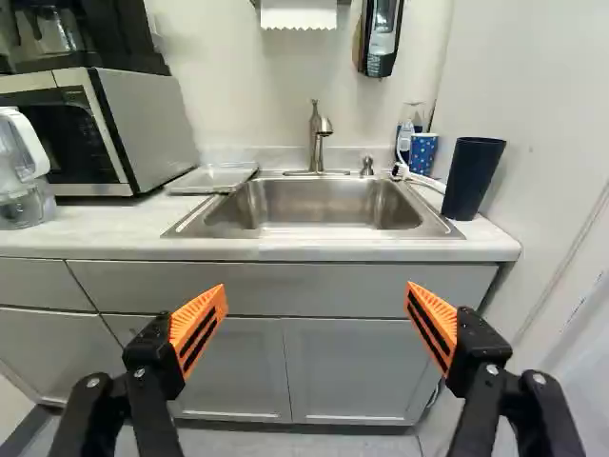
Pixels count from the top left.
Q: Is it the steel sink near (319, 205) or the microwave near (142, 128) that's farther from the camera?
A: steel sink
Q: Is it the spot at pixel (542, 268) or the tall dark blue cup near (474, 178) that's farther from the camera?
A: tall dark blue cup near (474, 178)
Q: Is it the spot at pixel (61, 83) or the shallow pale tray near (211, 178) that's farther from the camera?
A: shallow pale tray near (211, 178)
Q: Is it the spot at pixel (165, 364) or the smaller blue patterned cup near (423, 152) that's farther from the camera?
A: smaller blue patterned cup near (423, 152)
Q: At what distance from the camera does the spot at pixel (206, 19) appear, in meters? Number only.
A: 0.725
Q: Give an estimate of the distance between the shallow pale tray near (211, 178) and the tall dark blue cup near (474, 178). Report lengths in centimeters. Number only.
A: 76.6
